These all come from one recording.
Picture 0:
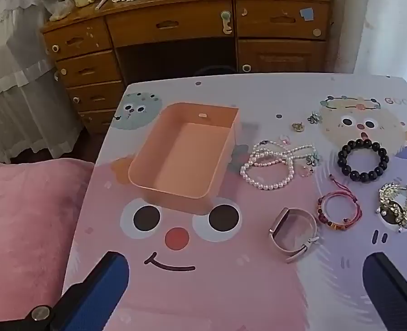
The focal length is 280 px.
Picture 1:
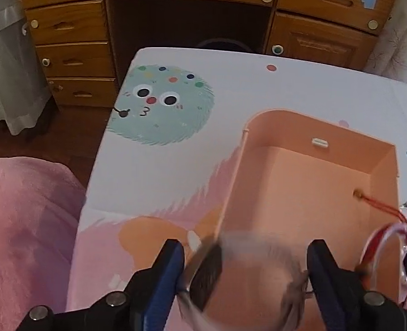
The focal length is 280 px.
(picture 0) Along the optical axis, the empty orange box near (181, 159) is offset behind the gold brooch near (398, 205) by 12.2 centimetres.
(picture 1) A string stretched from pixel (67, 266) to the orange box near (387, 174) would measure 50.9 centimetres.
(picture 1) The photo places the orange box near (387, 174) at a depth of 20.2 centimetres.
